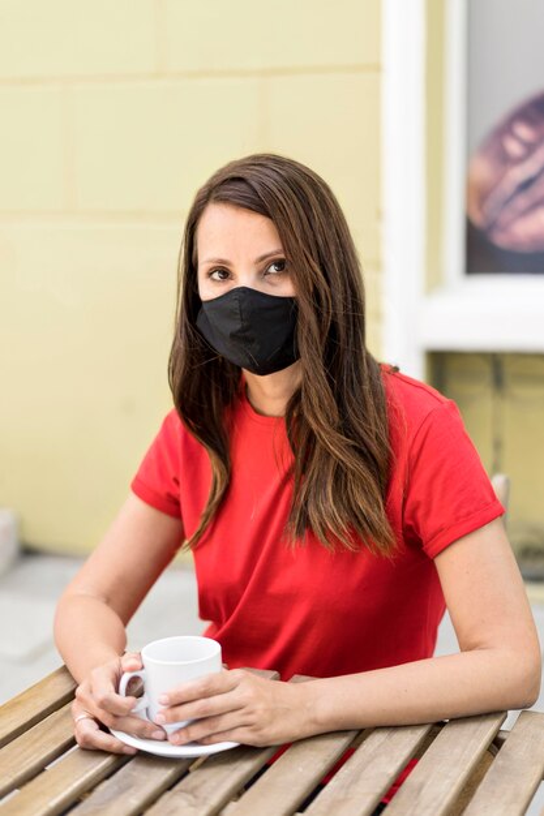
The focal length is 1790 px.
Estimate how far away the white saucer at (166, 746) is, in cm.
147.8
